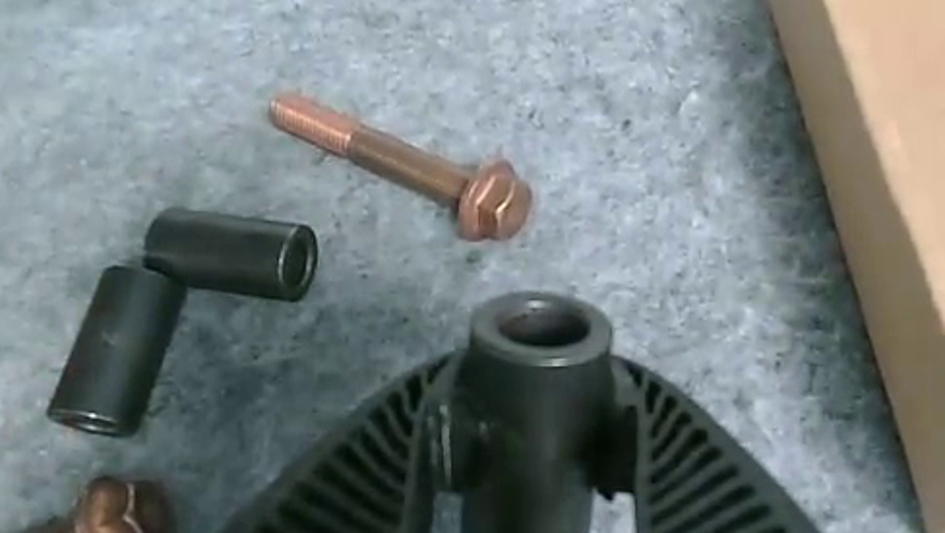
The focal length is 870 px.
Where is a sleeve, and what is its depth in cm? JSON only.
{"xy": [525, 473], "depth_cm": 11.1}
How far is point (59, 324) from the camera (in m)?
0.200
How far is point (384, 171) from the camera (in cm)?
21.3
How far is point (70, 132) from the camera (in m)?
0.228
